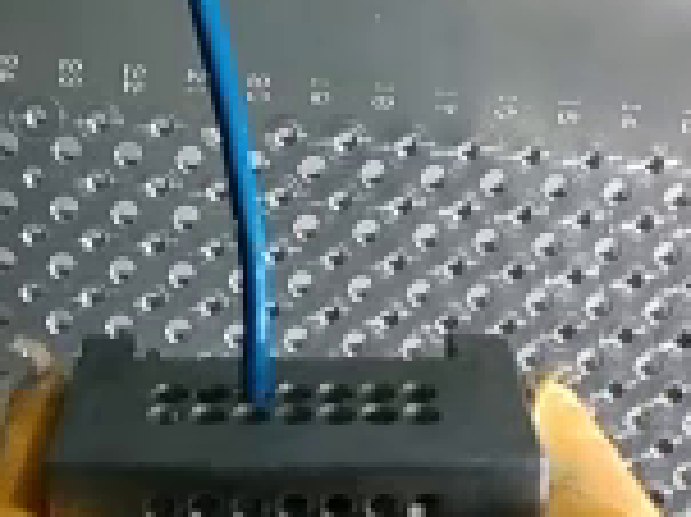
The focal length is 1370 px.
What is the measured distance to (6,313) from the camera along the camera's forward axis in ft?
1.501

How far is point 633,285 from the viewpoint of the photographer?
1.538 feet

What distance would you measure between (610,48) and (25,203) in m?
0.194

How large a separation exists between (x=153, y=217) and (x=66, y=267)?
1.37 inches

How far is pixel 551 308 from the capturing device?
0.468 meters

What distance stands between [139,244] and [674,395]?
191 millimetres

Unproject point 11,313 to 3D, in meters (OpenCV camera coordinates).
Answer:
(-0.112, 0.018, 0.457)

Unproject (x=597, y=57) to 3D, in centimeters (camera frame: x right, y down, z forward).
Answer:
(7.9, -6.4, 44.1)

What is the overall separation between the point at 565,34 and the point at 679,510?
177mm

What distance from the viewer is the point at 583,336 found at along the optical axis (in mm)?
472

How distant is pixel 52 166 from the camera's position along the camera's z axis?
0.441 m

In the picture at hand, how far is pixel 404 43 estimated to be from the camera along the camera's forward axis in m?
0.435

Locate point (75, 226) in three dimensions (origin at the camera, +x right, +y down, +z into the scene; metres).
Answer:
(-0.089, -0.011, 0.448)

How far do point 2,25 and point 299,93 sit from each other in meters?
0.096

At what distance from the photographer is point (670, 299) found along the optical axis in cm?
46.9

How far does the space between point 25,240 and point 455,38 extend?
15.4 centimetres

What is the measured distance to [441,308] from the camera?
46.5 cm

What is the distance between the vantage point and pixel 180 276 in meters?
0.458
